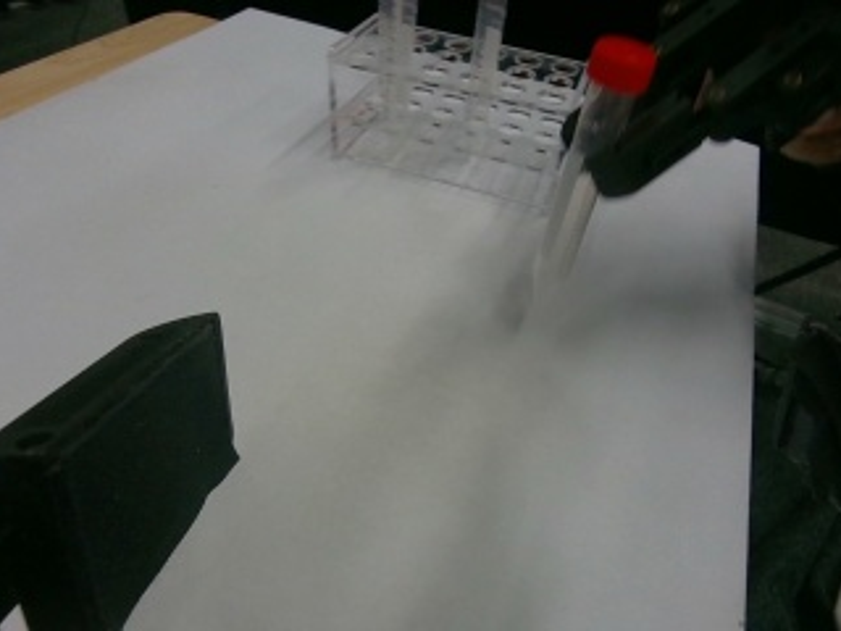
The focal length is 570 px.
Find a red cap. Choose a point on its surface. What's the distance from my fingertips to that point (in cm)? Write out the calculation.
Where the fingertips would meet: at (501, 349), depth: about 11.2 cm
Red cap: at (624, 59), depth: about 18.2 cm
Forward = object depth - fingertip depth = 18.2 - 11.2 = 7.0 cm
Right of the fingertips: about 4.6 cm
Down from the fingertips: about -8.9 cm
Total distance = sqrt(forward^2 + right^2 + down^2) = sqrt(7.0^2 + 4.6^2 + (-8.9)^2) = 12.2 cm
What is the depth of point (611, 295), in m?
0.320
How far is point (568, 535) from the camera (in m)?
0.218
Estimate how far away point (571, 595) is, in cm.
20.2
